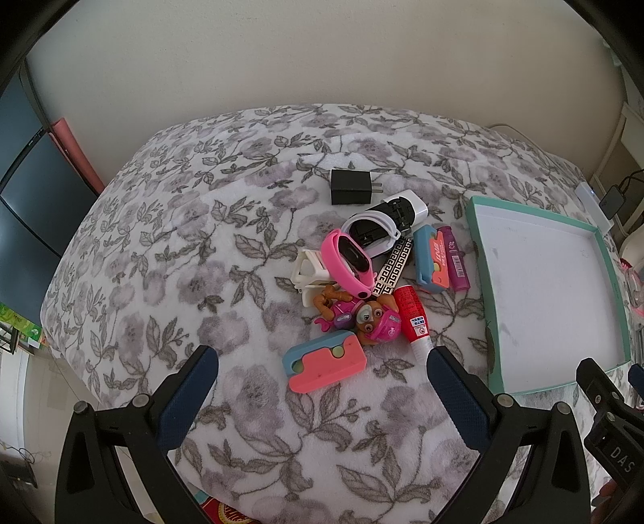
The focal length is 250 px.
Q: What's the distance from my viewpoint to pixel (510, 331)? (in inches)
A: Estimated at 8.0 inches.
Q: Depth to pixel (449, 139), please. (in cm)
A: I'd say 36.7 centimeters.
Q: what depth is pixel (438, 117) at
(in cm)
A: It's roughly 40.8 centimeters from the lens.
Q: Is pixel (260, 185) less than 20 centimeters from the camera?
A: No.
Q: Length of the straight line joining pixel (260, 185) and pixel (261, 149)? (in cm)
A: Just about 11.4 centimeters.
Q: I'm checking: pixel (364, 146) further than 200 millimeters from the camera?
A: Yes.
